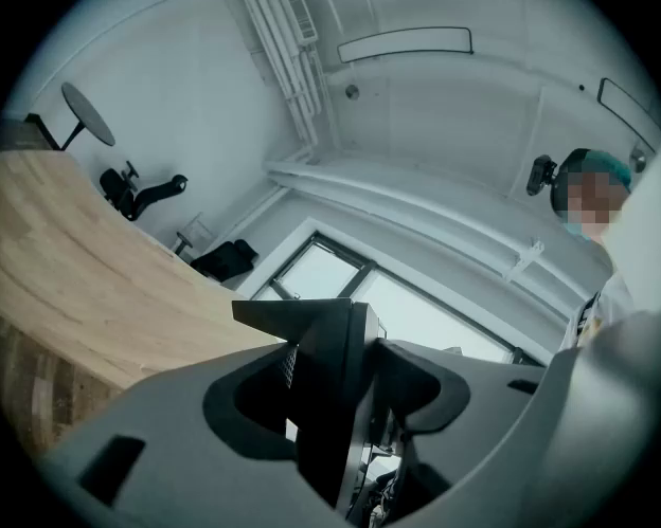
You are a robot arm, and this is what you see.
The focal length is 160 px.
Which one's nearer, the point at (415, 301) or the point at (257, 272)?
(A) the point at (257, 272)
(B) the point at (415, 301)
B
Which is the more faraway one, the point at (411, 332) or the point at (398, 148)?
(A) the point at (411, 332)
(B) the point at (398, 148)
B
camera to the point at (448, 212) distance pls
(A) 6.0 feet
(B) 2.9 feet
B
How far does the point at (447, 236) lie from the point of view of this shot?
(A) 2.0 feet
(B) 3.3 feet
B
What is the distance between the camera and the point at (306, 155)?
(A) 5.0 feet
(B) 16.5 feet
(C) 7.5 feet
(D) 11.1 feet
C
